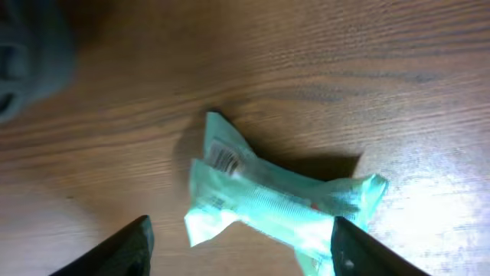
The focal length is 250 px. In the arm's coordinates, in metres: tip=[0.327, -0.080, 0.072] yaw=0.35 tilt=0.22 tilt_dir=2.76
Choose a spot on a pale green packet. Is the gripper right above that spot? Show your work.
Pale green packet: pixel (269, 200)
Spot straight below the gripper: (260, 161)
Error right in the image ≈ 0.007 m
Error up in the image ≈ -0.012 m
Image right, in the arm's axes = (cos(yaw), sin(yaw)) = (cos(0.35), sin(0.35)) = (0.939, 0.343)
Image up, in the arm's axes = (-sin(yaw), cos(yaw)) = (-0.343, 0.939)
Move = error right × image right + error up × image up = 0.007 × (0.939, 0.343) + (-0.012) × (-0.343, 0.939) = (0.011, -0.009) m
Target = tip + move = (0.327, -0.080) + (0.011, -0.009) = (0.338, -0.089) m
Length of the move = √(0.011² + (-0.009)²) = 0.014 m
Lined up (within 0.02 m)? 0.014 < 0.02, so yes
